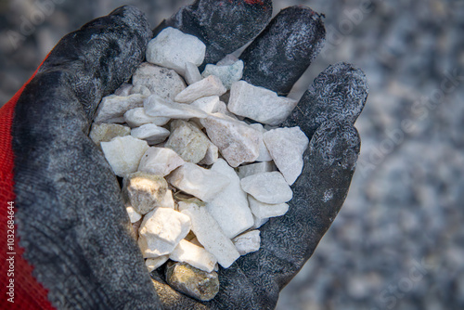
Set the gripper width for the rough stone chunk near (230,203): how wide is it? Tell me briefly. roughly 1.8 cm
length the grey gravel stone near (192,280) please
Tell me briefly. around 2.2 cm
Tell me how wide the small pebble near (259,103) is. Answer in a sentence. It's about 1.5 cm across.
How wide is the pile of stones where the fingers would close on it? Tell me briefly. Roughly 8.3 cm.
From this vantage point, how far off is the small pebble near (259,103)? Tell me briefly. Looks like 21.8 cm.
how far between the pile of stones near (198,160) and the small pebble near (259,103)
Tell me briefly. 4.2 cm
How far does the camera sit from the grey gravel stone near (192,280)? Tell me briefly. Approximately 18.4 cm.
